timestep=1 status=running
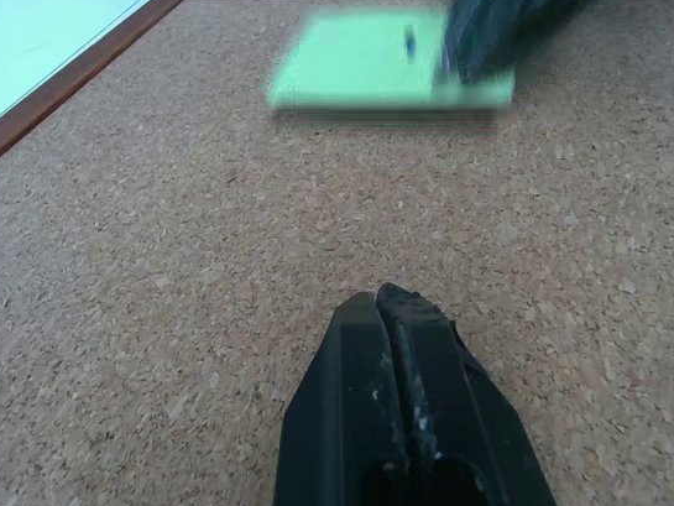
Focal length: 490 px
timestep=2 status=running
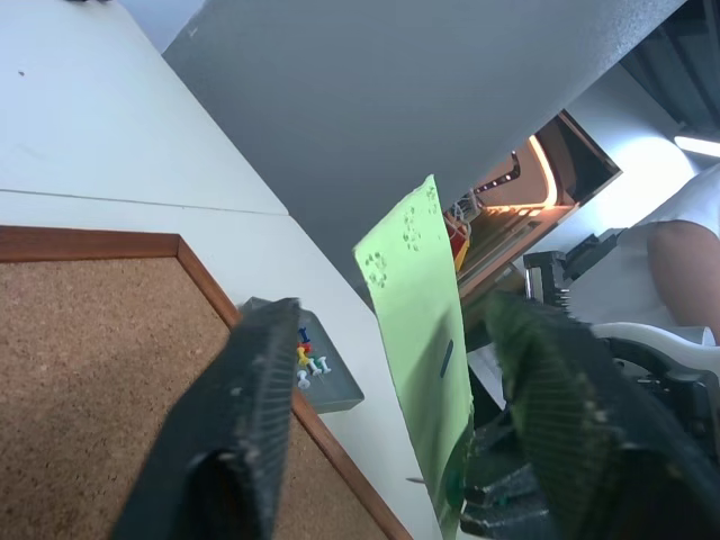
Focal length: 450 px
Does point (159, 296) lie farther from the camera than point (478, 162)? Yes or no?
no
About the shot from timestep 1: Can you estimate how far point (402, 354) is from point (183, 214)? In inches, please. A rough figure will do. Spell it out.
four inches
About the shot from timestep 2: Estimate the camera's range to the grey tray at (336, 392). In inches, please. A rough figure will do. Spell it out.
fourteen inches
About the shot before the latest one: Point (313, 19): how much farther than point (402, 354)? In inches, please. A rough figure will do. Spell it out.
six inches
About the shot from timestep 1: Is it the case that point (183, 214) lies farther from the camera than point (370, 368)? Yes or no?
yes
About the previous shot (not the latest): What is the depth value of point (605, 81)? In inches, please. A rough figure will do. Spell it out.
six inches
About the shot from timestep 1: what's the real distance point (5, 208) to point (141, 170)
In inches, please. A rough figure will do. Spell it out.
two inches
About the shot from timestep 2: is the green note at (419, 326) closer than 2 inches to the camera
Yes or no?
no
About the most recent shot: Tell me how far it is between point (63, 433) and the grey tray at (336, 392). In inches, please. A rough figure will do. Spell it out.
nine inches
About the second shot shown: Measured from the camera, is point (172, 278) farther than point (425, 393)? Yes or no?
yes
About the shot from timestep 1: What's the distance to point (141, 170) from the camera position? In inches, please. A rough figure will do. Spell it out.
six inches
